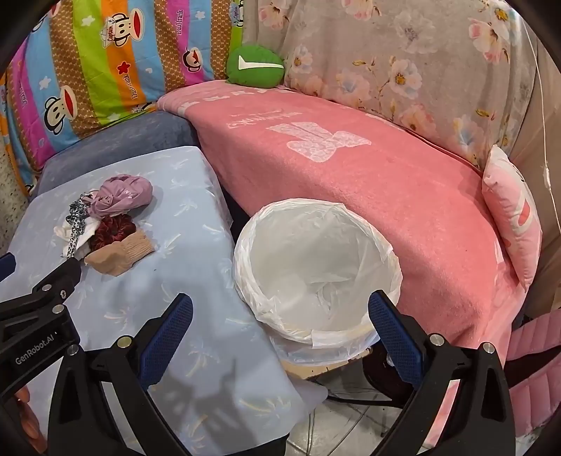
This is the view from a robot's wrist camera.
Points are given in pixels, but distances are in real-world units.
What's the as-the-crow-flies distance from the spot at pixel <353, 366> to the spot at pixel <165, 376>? 90.8 centimetres
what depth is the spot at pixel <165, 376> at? 17.7 centimetres
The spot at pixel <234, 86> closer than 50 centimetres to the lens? No
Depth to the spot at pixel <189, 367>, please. 19.1 centimetres
